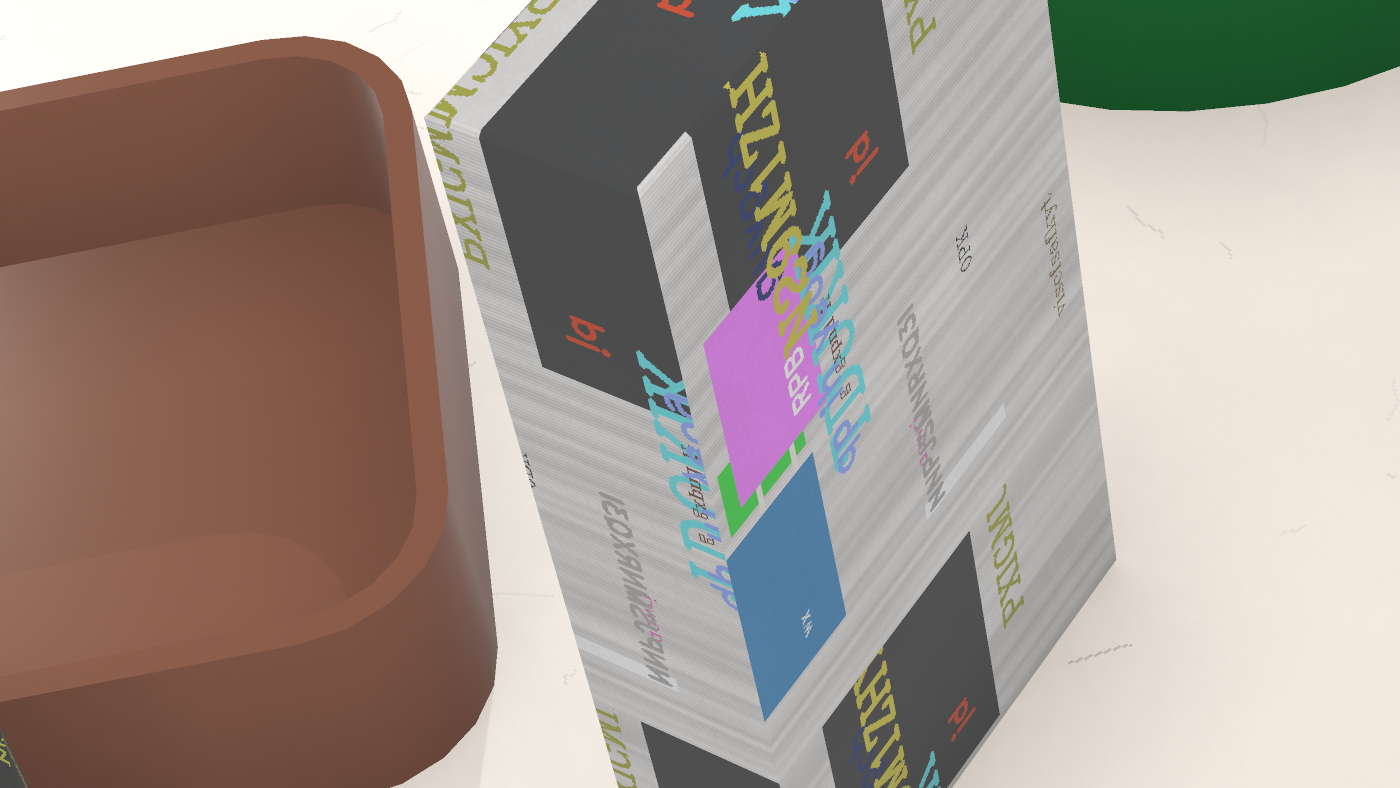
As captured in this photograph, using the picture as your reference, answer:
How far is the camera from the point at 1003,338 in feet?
1.904

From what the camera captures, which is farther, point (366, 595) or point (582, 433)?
point (366, 595)

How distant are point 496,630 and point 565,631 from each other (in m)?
0.012

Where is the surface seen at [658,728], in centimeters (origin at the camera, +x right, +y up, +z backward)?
(-0.6, -4.9, -57.7)

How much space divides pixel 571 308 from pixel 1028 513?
0.416 feet

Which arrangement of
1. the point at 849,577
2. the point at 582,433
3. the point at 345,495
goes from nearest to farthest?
1. the point at 582,433
2. the point at 849,577
3. the point at 345,495

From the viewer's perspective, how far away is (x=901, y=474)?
56.7 cm

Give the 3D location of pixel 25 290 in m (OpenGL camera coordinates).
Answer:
(-0.125, 0.019, -0.726)

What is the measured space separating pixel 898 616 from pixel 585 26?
123mm

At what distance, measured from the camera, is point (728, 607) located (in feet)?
1.767

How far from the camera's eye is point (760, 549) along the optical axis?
0.537m

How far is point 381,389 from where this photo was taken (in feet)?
2.281

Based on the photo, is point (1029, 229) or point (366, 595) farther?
point (366, 595)

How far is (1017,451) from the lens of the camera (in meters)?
0.598

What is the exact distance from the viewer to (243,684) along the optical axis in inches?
24.20

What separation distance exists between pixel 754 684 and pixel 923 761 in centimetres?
6.6

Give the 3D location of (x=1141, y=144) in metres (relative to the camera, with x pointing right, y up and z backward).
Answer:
(0.080, 0.045, -0.711)

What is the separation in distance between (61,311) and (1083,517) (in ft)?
0.670

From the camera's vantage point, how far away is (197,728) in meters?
0.621

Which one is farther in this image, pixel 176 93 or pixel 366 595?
pixel 176 93

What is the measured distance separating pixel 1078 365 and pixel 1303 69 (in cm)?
12.5

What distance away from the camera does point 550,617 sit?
658 millimetres

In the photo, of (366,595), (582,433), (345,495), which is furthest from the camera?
(345,495)
